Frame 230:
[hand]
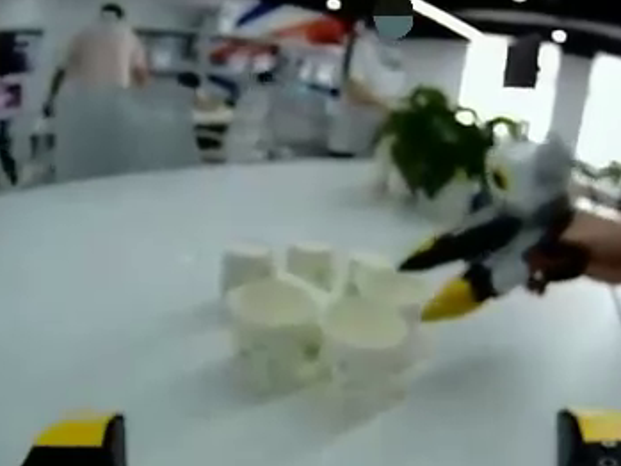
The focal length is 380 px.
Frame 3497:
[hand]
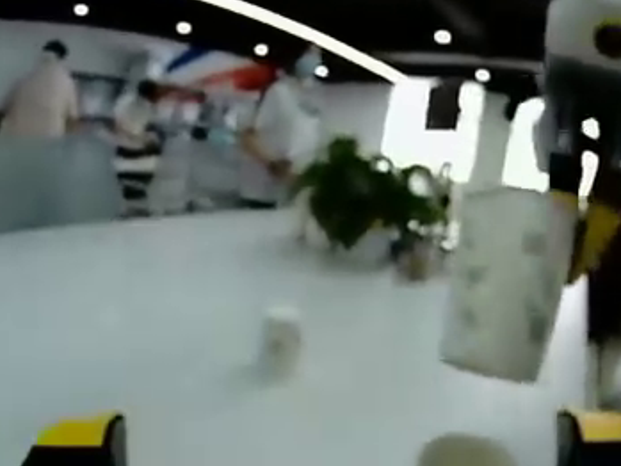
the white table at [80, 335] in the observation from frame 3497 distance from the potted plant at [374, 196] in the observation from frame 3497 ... 64 centimeters
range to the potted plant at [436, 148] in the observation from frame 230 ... 78 centimeters
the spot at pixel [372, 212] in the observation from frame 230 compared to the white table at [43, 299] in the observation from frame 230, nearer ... The white table at [43, 299] in the observation from frame 230
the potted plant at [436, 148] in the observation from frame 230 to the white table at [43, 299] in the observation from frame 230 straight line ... 77 centimeters
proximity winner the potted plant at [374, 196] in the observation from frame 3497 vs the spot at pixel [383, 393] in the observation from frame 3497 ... The spot at pixel [383, 393] in the observation from frame 3497
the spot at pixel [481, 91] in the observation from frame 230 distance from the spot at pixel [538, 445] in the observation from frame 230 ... 591 centimeters
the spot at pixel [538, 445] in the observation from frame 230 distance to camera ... 26 centimeters
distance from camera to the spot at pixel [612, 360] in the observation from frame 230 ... 37 centimeters
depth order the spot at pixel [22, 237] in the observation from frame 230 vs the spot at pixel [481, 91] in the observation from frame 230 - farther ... The spot at pixel [481, 91] in the observation from frame 230
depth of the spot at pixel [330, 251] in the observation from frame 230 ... 42 centimeters
